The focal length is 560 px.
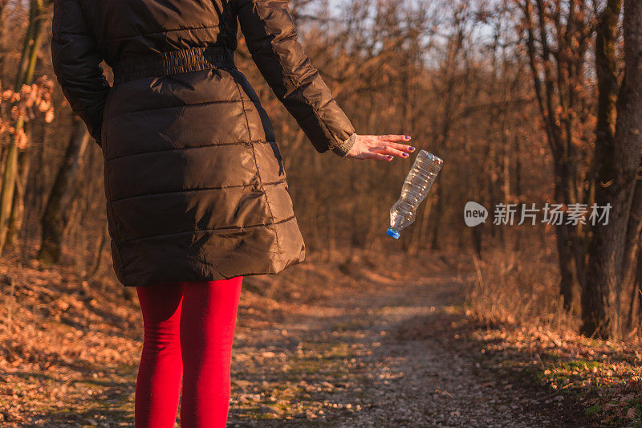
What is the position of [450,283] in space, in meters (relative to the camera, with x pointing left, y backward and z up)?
(-3.59, -15.47, -1.91)

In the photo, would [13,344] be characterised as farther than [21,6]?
No

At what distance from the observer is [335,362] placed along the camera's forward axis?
5.47m

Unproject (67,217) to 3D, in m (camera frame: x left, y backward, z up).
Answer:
(4.04, -8.89, -0.05)

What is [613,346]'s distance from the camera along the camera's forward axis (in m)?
4.62

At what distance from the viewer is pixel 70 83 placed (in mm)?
2027

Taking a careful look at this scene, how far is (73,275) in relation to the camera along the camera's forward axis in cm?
789

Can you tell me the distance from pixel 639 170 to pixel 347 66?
7767mm

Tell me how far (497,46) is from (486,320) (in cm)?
422

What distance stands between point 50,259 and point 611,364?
7195 millimetres

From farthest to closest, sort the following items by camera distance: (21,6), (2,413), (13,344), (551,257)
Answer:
(551,257) > (21,6) > (13,344) > (2,413)

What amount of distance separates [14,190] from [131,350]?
2724 millimetres

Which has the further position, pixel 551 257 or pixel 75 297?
pixel 551 257

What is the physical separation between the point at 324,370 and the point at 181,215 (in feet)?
11.7

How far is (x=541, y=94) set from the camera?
25.1 ft

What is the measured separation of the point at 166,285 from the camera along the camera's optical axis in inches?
79.8

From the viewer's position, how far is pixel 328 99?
6.58 feet

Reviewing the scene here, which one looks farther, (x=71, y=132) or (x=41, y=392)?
(x=71, y=132)

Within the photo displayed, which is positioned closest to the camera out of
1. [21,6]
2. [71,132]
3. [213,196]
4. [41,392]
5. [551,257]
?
[213,196]

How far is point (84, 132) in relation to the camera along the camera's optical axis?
802 centimetres

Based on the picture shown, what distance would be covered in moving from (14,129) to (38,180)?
263 inches

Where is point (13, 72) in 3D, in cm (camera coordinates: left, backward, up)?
(418, -759, 192)

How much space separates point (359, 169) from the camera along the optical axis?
794 inches
